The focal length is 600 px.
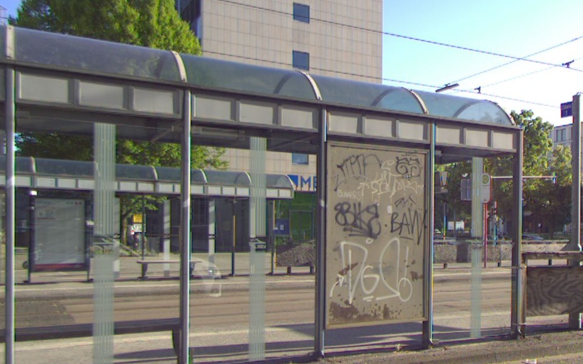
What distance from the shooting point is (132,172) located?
15.7m

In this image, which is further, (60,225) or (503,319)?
(60,225)

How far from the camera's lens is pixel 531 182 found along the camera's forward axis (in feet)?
223

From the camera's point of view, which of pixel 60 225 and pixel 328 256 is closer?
pixel 328 256

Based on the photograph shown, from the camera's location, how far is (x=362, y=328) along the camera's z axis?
24.4 feet

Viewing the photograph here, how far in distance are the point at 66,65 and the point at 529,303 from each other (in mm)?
5847

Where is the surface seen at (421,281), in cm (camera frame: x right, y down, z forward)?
(146, 107, 656)

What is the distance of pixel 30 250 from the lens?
51.4 ft

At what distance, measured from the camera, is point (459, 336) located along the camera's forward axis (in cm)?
678

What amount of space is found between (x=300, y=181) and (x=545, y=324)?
36.6 m

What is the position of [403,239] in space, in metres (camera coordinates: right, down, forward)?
(1.25, 0.62, 6.58)

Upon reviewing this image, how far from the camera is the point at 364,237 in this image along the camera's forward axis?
250 inches

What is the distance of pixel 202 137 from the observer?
291 inches

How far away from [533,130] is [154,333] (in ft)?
238

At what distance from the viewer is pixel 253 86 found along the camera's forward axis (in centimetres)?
588

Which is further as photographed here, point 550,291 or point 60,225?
point 60,225

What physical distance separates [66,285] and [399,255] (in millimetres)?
9856

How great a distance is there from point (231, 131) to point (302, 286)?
8.12 meters

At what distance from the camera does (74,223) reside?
16.3m

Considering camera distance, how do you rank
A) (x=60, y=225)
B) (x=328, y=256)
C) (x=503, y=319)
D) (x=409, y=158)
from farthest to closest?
(x=60, y=225) → (x=503, y=319) → (x=409, y=158) → (x=328, y=256)

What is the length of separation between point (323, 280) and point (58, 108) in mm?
3313

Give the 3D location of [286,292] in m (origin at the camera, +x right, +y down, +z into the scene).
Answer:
(-0.10, 2.42, 13.60)

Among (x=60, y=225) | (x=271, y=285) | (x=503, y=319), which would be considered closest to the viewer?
(x=503, y=319)
